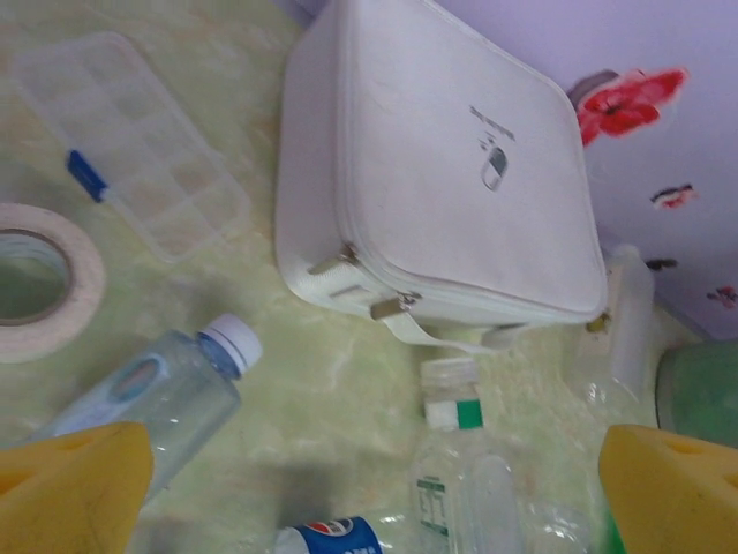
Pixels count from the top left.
Q1. Measure how far the point at column 366, row 496 and the white-capped bottle at column 160, row 398 are from each other. Answer in millimetres.
A1. 158 millimeters

Q2. I need to know: is the white box at column 450, row 196 over 680 millimeters from the camera?
A2. no

Q3. what's the real distance the green-and-white label at column 432, row 506 to the white box at column 450, row 196
Answer in millimetres.
A3. 200 millimeters

Q4. In this image, which is closer: the green-and-white label at column 432, row 506 or the white-capped bottle at column 160, row 398?
A4. the white-capped bottle

Q5. depth of the point at column 615, row 106 relative to the point at column 49, row 172, how much more
Answer in millimetres.
A5. 186 millimeters

Q6. Of the two, the point at column 450, row 193 and the point at column 119, row 461, which is closest to the camera?
A6. the point at column 119, row 461

Q7. How far apart, point to point, are the point at column 450, row 193 and the point at column 127, row 51? Answer in millimetres.
A7. 211 millimeters

